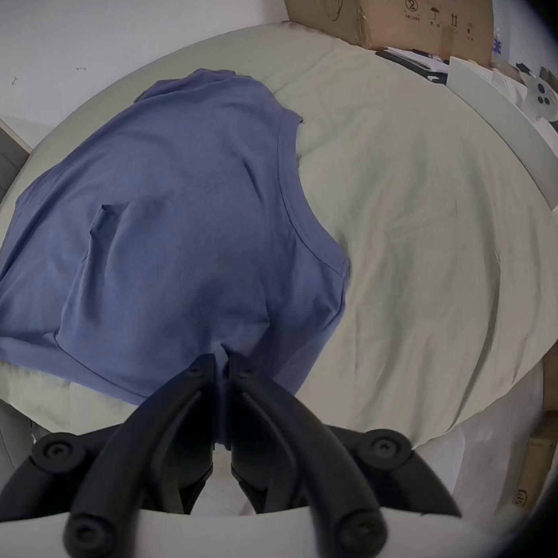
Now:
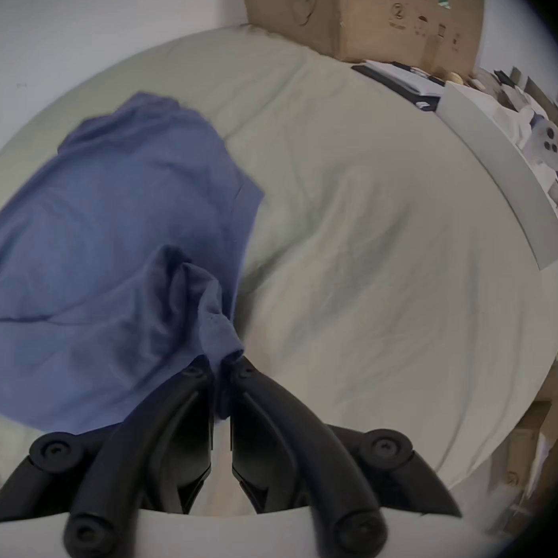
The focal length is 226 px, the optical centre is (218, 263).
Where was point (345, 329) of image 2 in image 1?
[366, 192]
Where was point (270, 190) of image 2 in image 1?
[306, 119]
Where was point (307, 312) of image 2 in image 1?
[336, 180]
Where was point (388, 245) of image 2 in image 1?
[395, 149]
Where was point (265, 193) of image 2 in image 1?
[303, 120]
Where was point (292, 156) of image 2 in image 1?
[322, 102]
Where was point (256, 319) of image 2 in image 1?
[298, 183]
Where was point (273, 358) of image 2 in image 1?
[312, 206]
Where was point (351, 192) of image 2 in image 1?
[366, 121]
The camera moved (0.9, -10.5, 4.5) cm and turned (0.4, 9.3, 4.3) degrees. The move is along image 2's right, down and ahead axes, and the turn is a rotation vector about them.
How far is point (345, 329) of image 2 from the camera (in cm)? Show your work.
In image 1: (366, 192)
Lens distortion: too large to triangulate
Depth by eye: about 12.4 cm
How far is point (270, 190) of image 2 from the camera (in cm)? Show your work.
In image 1: (306, 119)
Lens distortion: too large to triangulate
Depth by eye: about 17.2 cm
